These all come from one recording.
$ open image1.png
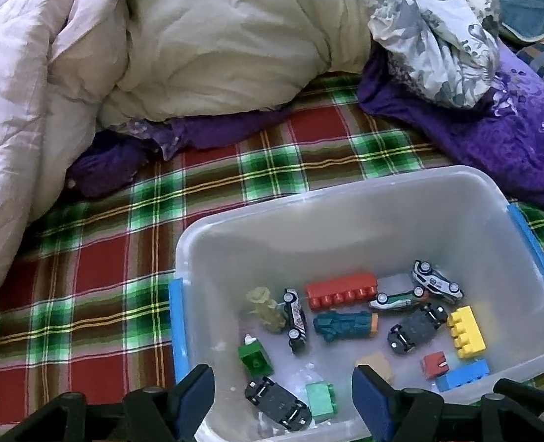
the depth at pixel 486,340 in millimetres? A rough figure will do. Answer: Roughly 310 mm
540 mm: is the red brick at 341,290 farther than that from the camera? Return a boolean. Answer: False
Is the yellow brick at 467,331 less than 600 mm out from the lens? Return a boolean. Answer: True
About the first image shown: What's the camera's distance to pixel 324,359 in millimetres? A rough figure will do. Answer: Roughly 345 mm
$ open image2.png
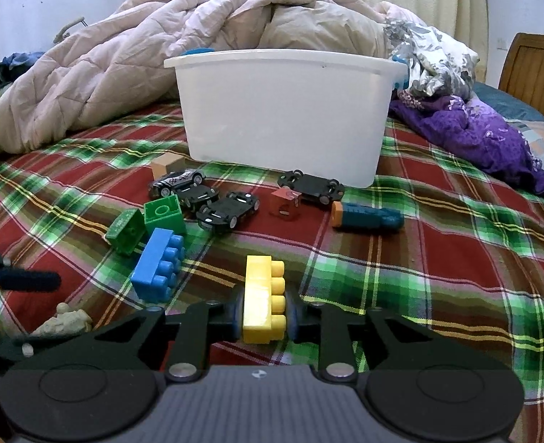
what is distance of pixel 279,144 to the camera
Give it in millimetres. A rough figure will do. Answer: Roughly 288 mm
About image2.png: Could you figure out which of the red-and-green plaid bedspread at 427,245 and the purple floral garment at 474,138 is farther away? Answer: The purple floral garment
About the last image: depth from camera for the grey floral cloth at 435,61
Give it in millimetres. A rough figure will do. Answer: Roughly 439 mm
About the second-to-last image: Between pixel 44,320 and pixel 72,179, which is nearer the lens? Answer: Pixel 44,320
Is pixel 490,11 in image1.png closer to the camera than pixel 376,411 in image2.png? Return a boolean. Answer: False
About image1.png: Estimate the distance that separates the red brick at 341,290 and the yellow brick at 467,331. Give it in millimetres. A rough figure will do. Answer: Roughly 137 mm
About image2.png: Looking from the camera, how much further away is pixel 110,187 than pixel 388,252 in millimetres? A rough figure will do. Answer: Roughly 86 mm
